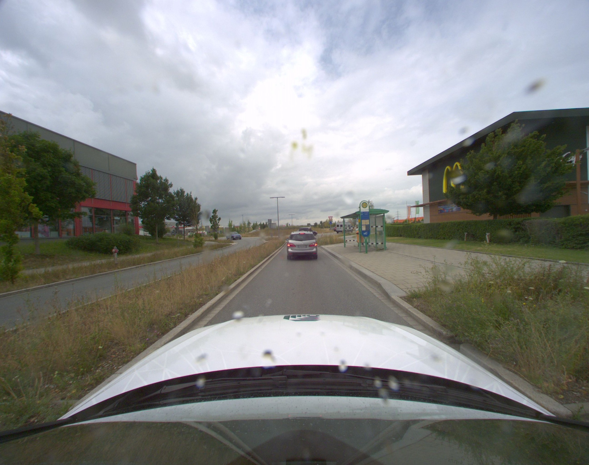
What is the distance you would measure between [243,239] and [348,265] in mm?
37063

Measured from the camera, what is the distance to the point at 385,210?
42.3ft

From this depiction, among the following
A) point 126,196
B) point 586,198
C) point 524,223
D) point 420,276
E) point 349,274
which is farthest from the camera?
point 126,196

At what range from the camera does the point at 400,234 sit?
25.6 metres

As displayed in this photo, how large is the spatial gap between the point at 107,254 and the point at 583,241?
29631mm

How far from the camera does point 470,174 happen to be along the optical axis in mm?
13507

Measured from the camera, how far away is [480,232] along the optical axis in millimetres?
13774

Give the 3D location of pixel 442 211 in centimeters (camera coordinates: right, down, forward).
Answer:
(1773, -235, 2719)

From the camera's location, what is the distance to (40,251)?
14927mm

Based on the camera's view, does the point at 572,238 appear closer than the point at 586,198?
Yes

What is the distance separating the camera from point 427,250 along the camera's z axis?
1186 centimetres

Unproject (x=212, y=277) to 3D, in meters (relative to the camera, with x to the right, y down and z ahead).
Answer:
(-2.54, 1.34, 6.49)

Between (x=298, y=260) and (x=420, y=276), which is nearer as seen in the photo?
(x=420, y=276)

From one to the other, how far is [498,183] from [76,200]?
26641 mm

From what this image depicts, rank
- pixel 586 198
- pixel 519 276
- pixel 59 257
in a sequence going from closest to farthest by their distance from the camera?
pixel 519 276, pixel 59 257, pixel 586 198

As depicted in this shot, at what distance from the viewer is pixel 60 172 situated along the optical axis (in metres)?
14.3

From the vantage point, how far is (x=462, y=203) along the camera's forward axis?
14013mm

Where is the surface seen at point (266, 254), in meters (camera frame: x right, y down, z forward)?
(-1.99, 1.40, 13.52)

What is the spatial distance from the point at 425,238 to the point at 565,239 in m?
10.5

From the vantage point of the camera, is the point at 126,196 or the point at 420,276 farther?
the point at 126,196

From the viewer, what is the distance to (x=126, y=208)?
3104 centimetres

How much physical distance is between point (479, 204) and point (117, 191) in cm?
3865

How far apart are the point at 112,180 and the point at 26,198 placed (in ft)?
82.2
